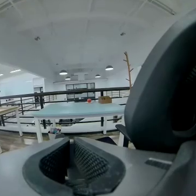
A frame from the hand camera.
Let me know the depth of the surface at 16,86. Report lengths in m.

4.70 m

Looking at this photo, what's the depth of the desk at 76,112, in m?

0.97 m

At what distance from the camera does the surface at 114,132 appear, in m?

2.01 m

From where this photo was taken, how far away is the surface at 34,29, in m?

2.03 m

